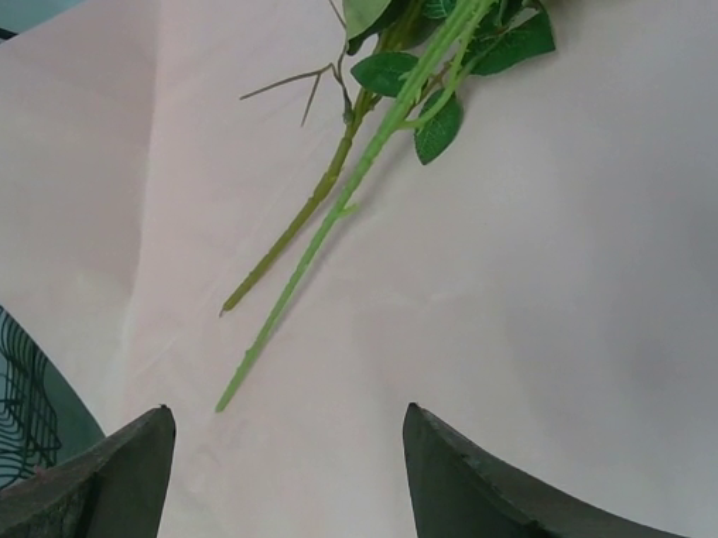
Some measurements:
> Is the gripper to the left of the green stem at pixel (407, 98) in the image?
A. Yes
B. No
A.
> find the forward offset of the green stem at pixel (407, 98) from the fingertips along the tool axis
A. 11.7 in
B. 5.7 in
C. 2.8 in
B.
